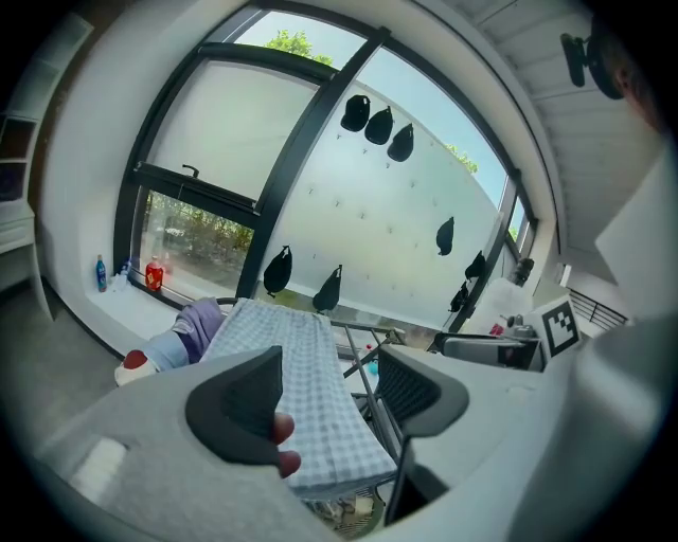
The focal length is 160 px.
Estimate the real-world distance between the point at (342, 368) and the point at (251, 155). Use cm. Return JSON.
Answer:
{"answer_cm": 131.6}
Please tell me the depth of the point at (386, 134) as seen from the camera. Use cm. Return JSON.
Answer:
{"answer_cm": 69.2}
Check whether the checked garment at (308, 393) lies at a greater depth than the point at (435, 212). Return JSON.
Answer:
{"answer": false}
